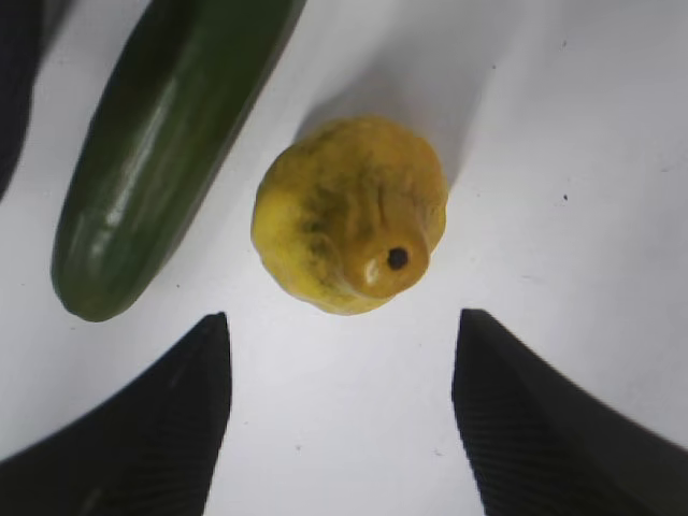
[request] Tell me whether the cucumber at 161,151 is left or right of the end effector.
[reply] Left
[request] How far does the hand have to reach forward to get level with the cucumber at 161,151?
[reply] Around 96 millimetres
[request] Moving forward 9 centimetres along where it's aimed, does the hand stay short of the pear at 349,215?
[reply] No
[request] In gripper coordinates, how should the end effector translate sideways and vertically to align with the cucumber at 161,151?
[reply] Left by 65 millimetres, up by 21 millimetres
